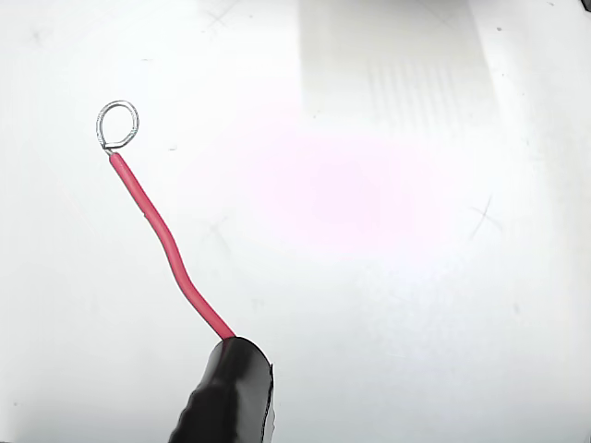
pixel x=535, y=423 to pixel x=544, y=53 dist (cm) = 18
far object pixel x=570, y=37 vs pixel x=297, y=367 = pixel x=570, y=37
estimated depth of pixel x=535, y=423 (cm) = 23
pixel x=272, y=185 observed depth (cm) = 27
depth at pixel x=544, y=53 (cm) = 30
